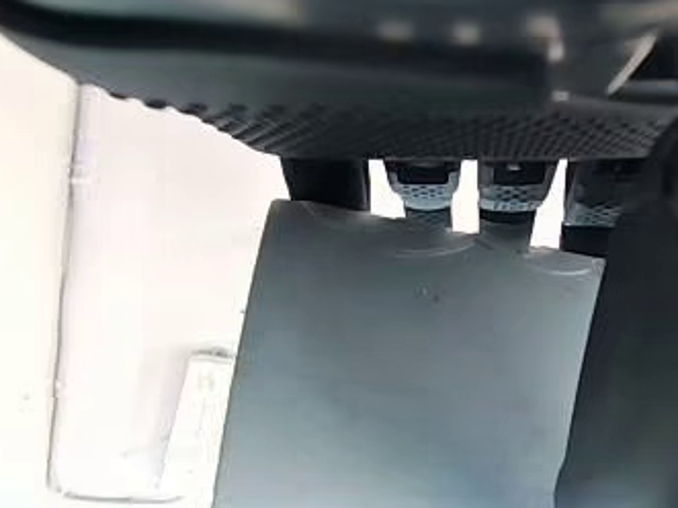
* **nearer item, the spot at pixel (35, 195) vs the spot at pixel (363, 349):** The spot at pixel (363, 349).
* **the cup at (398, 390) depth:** 0.102 m.
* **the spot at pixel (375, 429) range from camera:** 0.101 m.
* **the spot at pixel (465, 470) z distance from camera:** 0.097 m.
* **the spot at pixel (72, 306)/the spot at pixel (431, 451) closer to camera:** The spot at pixel (431, 451).
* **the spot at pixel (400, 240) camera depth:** 0.113 m.
